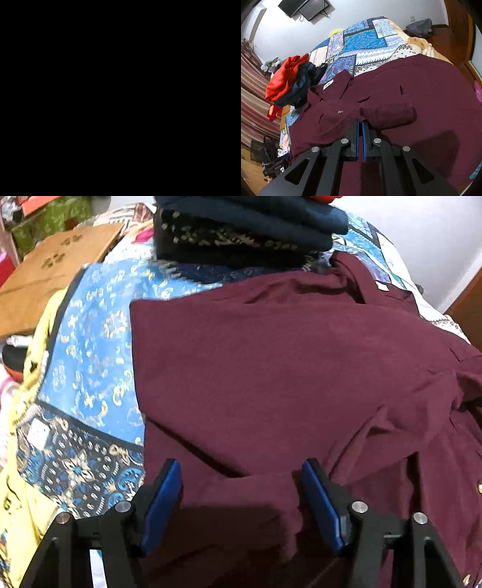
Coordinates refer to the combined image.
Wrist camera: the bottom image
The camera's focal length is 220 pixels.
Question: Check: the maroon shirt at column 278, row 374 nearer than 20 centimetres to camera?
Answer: yes

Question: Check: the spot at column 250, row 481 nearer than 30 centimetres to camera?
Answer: yes

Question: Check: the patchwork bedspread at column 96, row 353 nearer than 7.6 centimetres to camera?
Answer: no

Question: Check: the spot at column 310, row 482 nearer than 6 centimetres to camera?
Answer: no

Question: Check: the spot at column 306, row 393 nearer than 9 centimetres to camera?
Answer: no

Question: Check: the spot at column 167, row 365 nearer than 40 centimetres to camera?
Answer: yes

